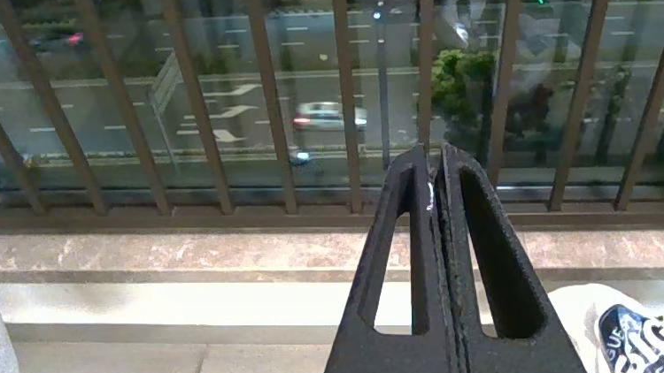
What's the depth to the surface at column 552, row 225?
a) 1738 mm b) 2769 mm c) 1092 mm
c
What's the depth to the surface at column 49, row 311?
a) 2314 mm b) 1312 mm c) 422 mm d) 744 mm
b
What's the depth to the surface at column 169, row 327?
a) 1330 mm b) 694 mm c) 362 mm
a
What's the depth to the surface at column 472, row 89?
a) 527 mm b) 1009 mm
b
